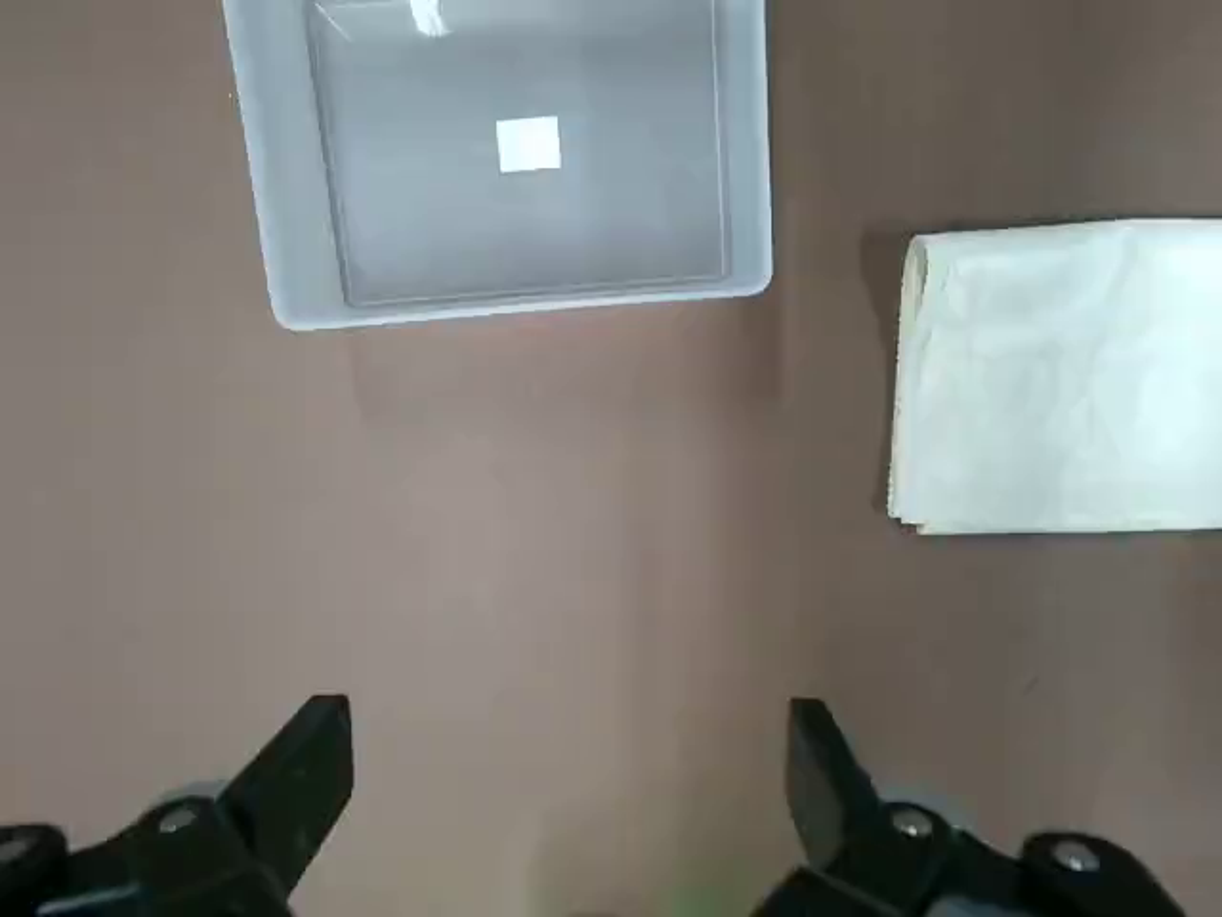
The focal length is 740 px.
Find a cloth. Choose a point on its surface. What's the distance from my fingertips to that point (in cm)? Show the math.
Where the fingertips would meet: at (575, 709), depth: about 15.6 cm
Cloth: at (1058, 377), depth: about 56.4 cm
Forward = object depth - fingertip depth = 56.4 - 15.6 = 40.8 cm
Right of the fingertips: about 34.9 cm
Down from the fingertips: about -12.1 cm
Total distance = sqrt(forward^2 + right^2 + down^2) = sqrt(40.8^2 + 34.9^2 + (-12.1)^2) = 55.0 cm
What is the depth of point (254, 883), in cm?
7.8
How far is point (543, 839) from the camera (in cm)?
66.1
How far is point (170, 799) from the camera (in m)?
0.66
